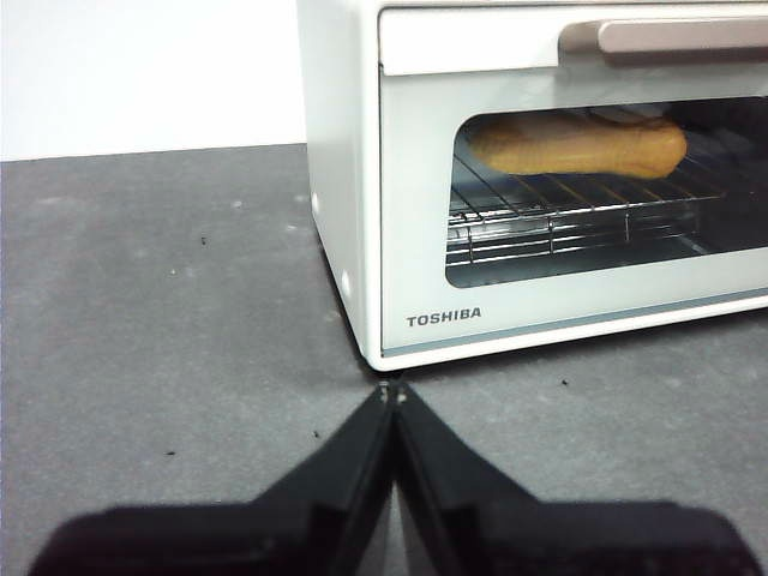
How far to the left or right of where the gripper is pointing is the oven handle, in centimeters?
right: 10.7 cm
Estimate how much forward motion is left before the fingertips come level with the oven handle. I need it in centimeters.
roughly 13.7 cm
